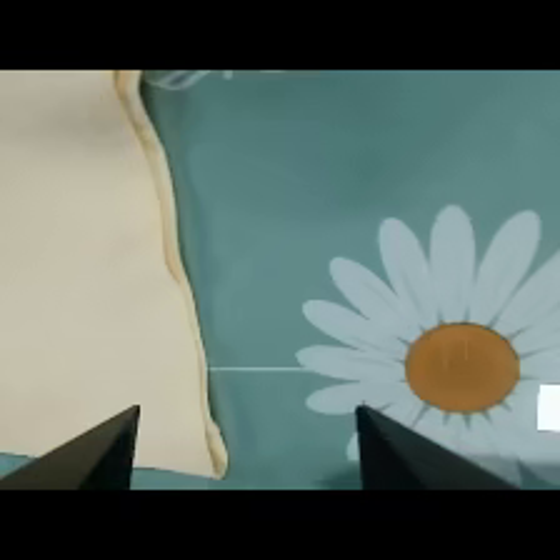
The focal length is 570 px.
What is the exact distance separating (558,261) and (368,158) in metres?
0.068

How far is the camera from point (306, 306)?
21.8cm

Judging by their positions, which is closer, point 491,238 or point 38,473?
point 38,473

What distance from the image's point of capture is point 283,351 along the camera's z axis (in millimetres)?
230

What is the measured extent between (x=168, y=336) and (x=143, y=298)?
0.77 inches

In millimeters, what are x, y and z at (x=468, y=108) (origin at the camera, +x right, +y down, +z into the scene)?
(67, -60, 171)

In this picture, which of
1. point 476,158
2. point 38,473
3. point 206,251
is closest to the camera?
point 38,473

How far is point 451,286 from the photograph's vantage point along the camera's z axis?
0.196 meters

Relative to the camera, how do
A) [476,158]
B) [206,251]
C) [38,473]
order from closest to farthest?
[38,473] < [476,158] < [206,251]

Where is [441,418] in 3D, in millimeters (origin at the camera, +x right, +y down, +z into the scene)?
(76, 41, 220)

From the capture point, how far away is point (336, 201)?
196 millimetres

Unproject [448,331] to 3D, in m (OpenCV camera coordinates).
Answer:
(0.073, 0.007, 0.203)

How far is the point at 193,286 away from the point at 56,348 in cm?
8.3

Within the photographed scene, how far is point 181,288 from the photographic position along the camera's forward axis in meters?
0.233

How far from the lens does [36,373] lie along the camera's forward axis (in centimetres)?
28.1

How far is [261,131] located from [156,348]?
4.18 inches

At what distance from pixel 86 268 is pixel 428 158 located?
14.4 centimetres

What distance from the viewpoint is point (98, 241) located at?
0.236 metres

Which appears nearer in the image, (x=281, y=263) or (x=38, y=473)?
(x=38, y=473)

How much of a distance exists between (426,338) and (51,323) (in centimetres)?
16.5

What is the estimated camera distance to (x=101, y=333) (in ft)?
0.844

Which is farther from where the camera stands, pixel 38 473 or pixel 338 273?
pixel 338 273

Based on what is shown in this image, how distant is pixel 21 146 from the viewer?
0.747 feet
